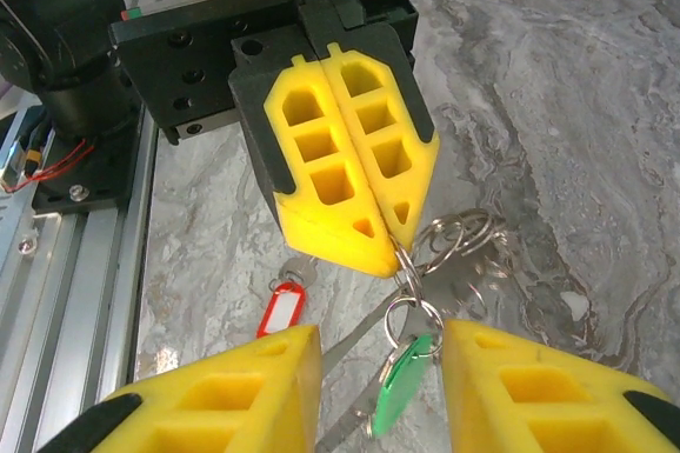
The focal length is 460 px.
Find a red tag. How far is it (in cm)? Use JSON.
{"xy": [288, 299], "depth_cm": 30.9}
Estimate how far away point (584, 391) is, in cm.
6.4
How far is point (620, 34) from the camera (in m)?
0.56
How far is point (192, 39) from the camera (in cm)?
13.1
